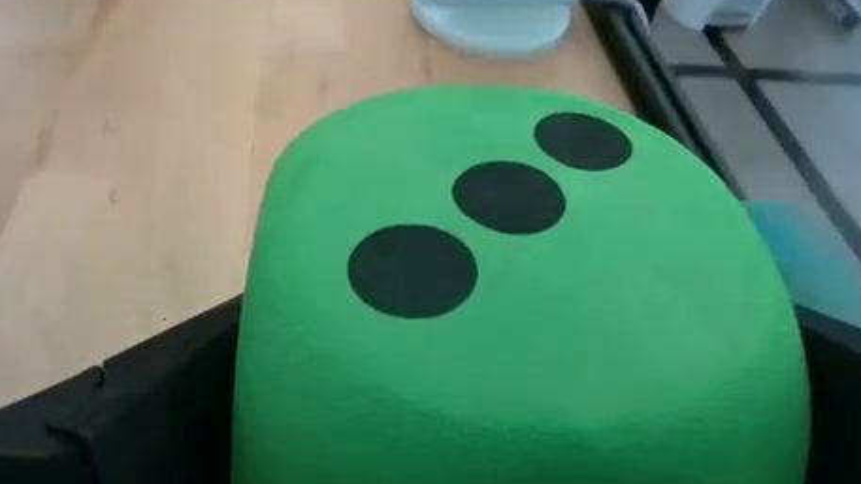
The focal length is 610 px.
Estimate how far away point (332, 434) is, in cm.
6.6
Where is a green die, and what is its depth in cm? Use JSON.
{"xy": [522, 364], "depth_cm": 6.9}
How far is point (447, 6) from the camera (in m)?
0.38
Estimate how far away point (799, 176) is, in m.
1.63
